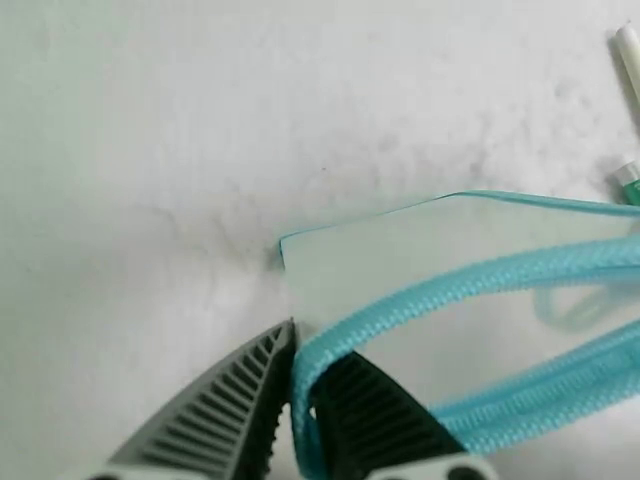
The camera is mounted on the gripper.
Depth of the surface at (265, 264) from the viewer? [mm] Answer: 305 mm.
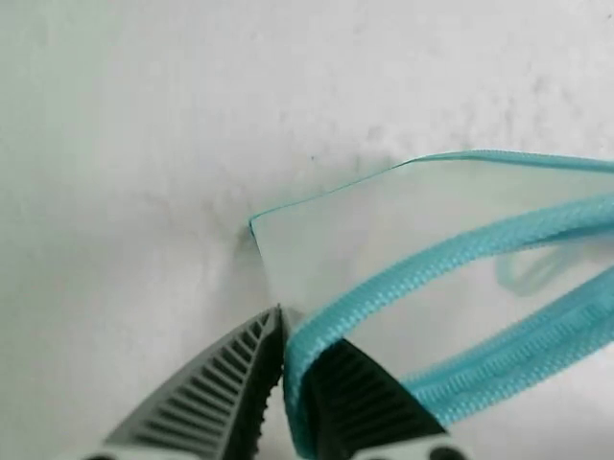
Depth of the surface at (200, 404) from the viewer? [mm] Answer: 95 mm.
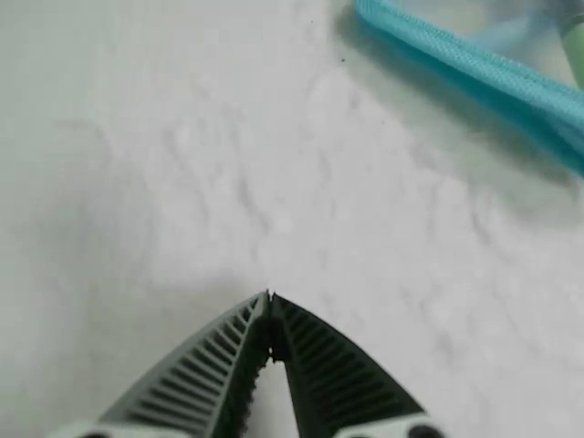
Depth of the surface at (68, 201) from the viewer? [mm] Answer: 175 mm.
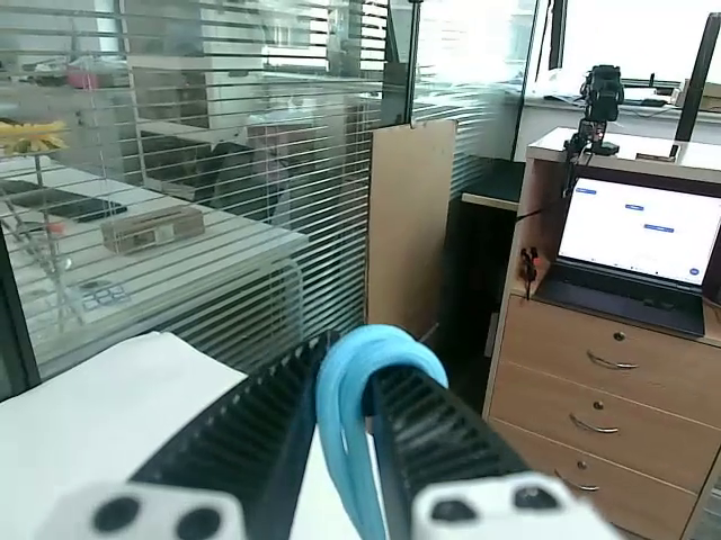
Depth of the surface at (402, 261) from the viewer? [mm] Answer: 1436 mm.
